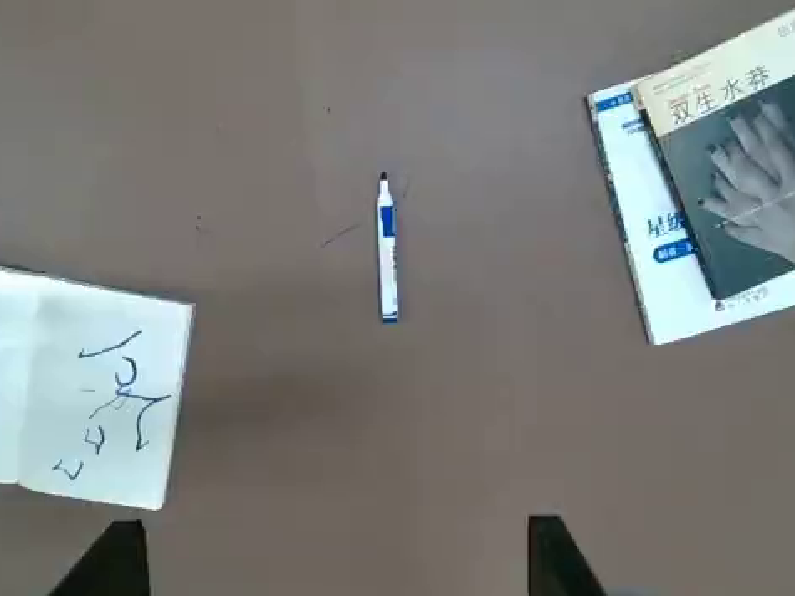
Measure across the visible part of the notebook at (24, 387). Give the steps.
Actual size ≈ 21.2 cm
Opposite edges: (7, 482), (46, 276)
Size in pixels = √((46 − 7)² + (482 − 276)²) = 210 px
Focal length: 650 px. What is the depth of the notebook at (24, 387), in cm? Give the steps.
Distance = focal length × actual size / size in pixels = 650 × 21.2 / 210 = 65.6 cm
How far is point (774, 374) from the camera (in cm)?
61.3
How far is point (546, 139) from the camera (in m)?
0.586
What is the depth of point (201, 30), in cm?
57.7
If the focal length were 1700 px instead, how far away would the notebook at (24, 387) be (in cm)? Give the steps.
Distance = focal length × actual size / size in pixels = 1700 × 21.2 / 210 = 171.6 cm
